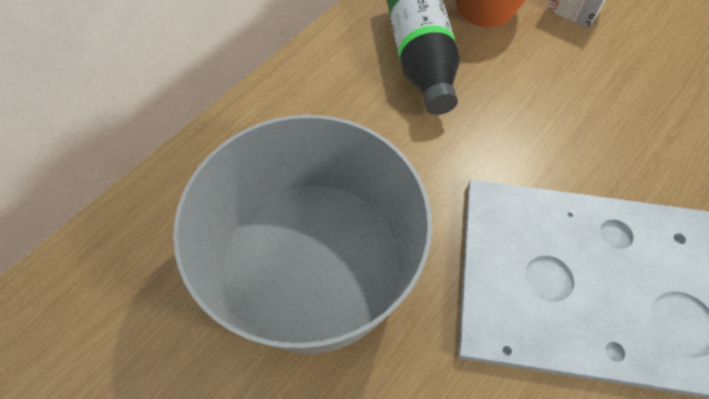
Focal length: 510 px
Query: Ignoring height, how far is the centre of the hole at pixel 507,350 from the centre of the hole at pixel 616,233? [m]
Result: 0.144
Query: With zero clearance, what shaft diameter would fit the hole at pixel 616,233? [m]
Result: 0.028
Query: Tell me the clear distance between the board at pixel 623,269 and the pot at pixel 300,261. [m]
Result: 0.049
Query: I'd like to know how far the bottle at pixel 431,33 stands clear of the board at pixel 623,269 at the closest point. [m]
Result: 0.072
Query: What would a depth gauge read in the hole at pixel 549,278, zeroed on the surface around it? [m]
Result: 0.004
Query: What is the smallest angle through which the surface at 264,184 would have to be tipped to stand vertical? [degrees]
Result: 9
